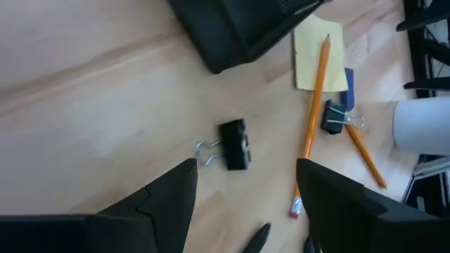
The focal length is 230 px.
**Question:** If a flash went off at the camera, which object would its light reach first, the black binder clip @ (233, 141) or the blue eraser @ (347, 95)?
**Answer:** the black binder clip

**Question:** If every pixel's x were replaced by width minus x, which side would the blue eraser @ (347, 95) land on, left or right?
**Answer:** left

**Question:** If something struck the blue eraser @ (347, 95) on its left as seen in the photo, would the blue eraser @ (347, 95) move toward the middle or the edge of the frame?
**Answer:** the edge

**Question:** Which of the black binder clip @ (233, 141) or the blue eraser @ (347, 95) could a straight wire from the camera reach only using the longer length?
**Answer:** the blue eraser

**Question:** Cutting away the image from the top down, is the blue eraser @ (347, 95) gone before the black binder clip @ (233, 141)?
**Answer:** yes

